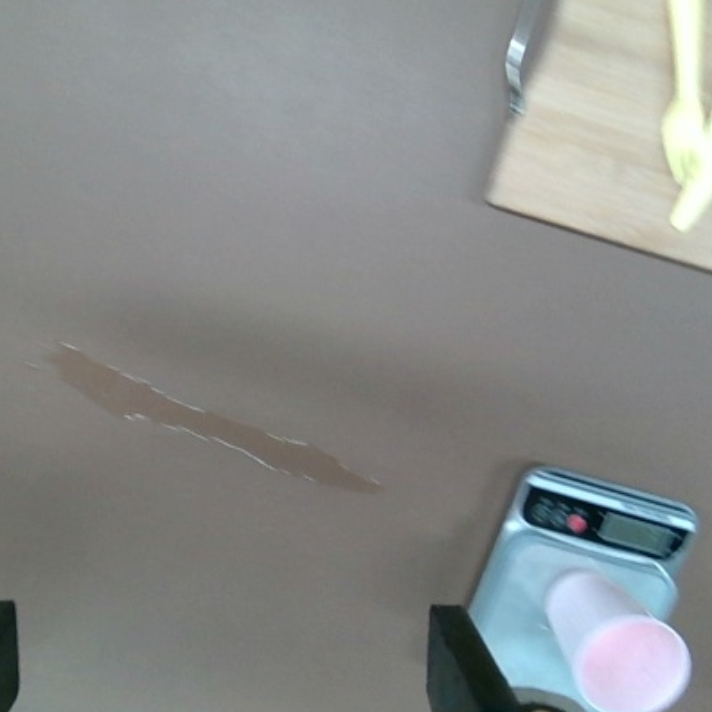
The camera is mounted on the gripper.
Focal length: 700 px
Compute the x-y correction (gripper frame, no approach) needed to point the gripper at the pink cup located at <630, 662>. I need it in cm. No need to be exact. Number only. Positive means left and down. [-25, 17]
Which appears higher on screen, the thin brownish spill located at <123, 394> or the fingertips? the thin brownish spill located at <123, 394>
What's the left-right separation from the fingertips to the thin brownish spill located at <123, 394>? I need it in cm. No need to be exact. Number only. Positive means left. 11
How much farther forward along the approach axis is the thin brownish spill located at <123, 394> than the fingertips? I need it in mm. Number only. 388
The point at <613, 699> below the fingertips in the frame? yes
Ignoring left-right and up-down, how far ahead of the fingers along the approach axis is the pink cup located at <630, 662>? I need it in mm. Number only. 286
